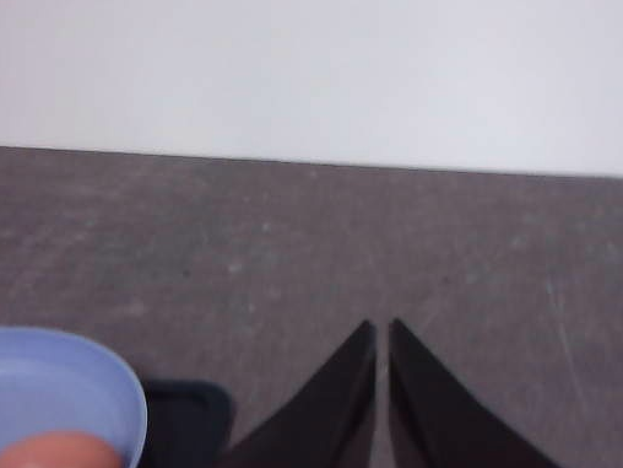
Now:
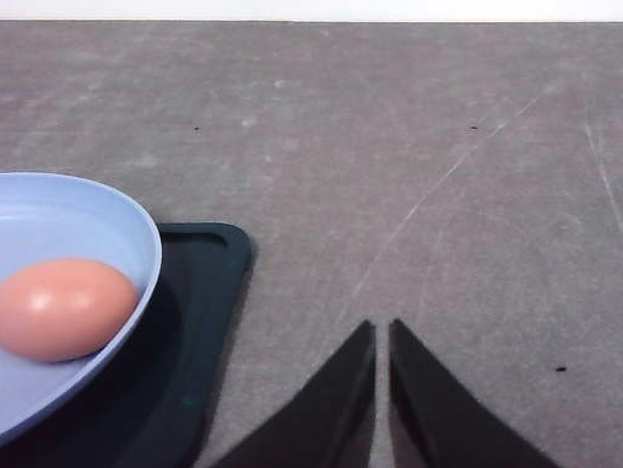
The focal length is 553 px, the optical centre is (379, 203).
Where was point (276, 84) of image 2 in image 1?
[264, 227]
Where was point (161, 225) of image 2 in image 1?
[145, 382]
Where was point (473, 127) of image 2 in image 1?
[445, 280]
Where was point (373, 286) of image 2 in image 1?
hidden
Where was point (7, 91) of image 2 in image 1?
[7, 226]
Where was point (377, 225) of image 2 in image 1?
hidden
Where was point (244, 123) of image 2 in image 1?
[231, 269]
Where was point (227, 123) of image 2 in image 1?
[215, 268]
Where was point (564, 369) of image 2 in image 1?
out of view
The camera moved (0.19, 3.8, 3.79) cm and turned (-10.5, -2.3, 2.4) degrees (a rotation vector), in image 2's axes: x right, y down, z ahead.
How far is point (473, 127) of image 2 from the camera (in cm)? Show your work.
In image 1: (445, 280)
Lens distortion: small
Corrected for the turn = (445, 280) rotated by (10.5, 2.3, -2.4) degrees = (468, 175)
Parallax in y = 175 - 127 = 48 px
Pixels from centre = 175 - 203 = -28 px
Depth = (focal length * move down - pixels from centre * move ahead) / parallax = (553 * 3.8 - (-28) * 3.79) / 48 = (2101.4 - (-106.12)) / 48 = 2207.52 / 48 = 46.0 cm
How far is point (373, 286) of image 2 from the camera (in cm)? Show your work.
In image 1: hidden, so can't triangulate
Depth ~ 30.2 cm
